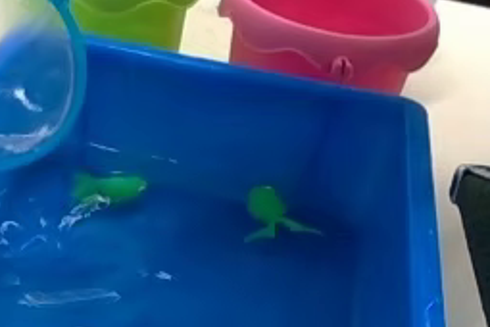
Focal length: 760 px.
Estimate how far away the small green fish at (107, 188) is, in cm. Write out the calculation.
True span ≈ 3.4 cm
Edge pixels: (73, 187), (144, 190)
Span in pixels = √((144 - 73)² + (190 - 187)²) = 71 px
Depth = focal length × true span / span in pixels = 760 × 3.4 / 71 = 36.4 cm
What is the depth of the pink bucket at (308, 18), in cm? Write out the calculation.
True span ≈ 10.9 cm
Edge pixels: (221, 1), (436, 43)
Span in pixels = √((436 - 221)² + (43 - 1)²) = 219 px
Depth = focal length × true span / span in pixels = 760 × 10.9 / 219 = 37.8 cm
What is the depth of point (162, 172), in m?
0.364
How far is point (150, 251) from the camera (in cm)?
33.5
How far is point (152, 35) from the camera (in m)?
0.395
